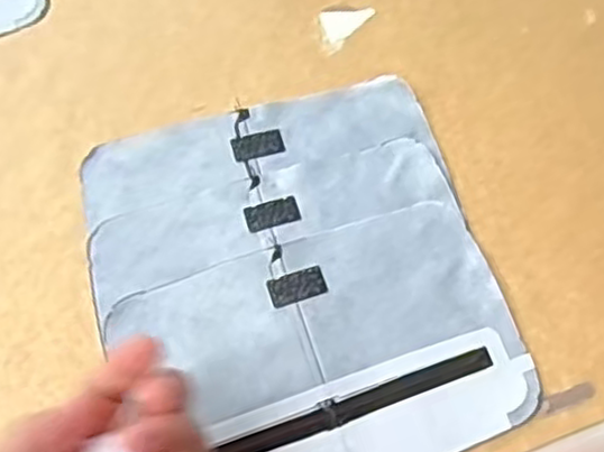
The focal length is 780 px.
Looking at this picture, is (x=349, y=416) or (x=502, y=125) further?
(x=502, y=125)

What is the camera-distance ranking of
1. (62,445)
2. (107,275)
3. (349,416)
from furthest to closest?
(107,275) > (349,416) > (62,445)

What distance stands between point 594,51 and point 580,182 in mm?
100

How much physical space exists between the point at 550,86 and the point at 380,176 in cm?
12.7

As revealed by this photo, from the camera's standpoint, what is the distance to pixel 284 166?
44.6 centimetres

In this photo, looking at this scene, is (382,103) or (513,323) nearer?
(513,323)

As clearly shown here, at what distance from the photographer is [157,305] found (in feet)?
1.34

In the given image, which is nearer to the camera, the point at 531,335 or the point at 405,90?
the point at 531,335

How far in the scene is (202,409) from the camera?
38.5cm

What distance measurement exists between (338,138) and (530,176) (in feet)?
0.37

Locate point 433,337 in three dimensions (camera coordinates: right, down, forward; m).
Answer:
(0.068, 0.057, 0.393)

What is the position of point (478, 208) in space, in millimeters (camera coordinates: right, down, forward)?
(101, -10, 432)

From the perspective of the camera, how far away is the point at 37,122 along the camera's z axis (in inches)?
18.50

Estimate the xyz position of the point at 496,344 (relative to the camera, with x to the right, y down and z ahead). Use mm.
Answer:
(100, 61, 391)

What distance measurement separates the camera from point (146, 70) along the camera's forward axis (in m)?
0.48

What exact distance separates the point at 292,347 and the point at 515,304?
119 millimetres

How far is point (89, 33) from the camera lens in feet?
1.63

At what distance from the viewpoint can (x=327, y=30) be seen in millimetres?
491

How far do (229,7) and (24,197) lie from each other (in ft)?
0.57

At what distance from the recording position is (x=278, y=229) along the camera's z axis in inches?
16.70

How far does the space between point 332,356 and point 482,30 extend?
23.4 centimetres

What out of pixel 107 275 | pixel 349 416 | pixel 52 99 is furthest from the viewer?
pixel 52 99

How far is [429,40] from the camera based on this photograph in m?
0.48
